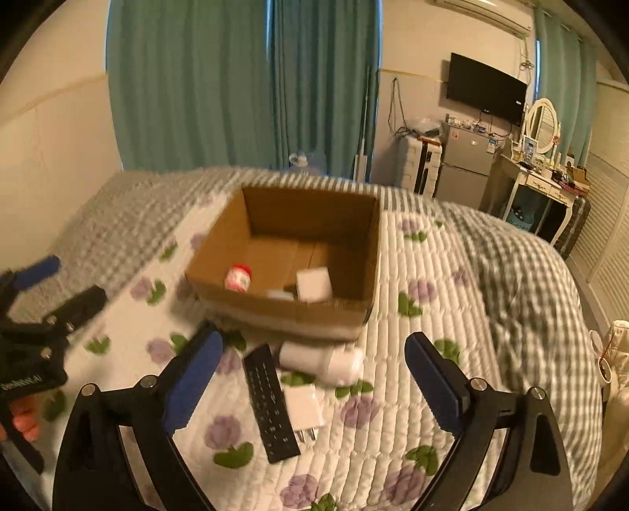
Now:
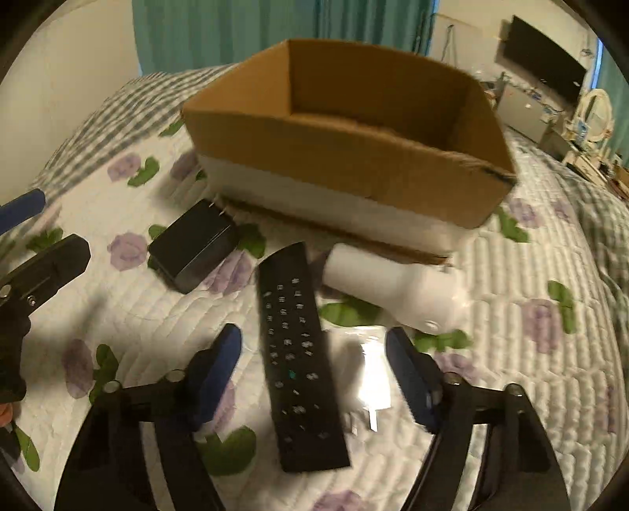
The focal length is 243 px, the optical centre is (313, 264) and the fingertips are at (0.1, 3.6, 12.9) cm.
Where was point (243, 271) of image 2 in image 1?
[235, 360]
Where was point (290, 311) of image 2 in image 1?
[263, 381]
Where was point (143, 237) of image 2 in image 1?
[167, 341]
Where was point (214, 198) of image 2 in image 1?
[210, 317]
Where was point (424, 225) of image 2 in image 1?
[328, 330]
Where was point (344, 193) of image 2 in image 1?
[282, 319]
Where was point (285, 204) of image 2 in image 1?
[253, 323]
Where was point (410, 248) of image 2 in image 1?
[328, 338]
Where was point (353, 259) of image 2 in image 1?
[294, 351]
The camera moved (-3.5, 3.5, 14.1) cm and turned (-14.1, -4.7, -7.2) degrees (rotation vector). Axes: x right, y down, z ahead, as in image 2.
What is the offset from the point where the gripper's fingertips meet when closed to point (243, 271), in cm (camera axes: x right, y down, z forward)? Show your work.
Same point in image 1: (235, 360)
Lens distortion: too large to triangulate
Estimated depth: about 18.6 cm
Right of the camera: about -5.6 cm
Down from the camera: about 0.6 cm
From the fingertips = (right, down, depth) - fingertips = (-5.6, 0.6, 18.6) - (0.1, 3.6, 12.9) = (-5.7, -3.0, 5.7) cm
Would closing now pinch that exact spot? no
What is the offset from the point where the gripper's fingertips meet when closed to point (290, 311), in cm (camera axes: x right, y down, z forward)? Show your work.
Same point in image 1: (263, 381)
Lens distortion: too large to triangulate
Estimated depth: about 14.7 cm
Right of the camera = (x - centre x) * depth / focal length = (290 - 313) * 14.7 / 243 = -1.4 cm
Down from the camera = (y - centre y) * depth / focal length = (311 - 264) * 14.7 / 243 = 2.8 cm
From the fingertips = (right, down, depth) - fingertips = (-1.4, 2.8, 14.7) - (0.1, 3.6, 12.9) = (-1.5, -0.8, 1.8) cm
Would closing now pinch that exact spot? no
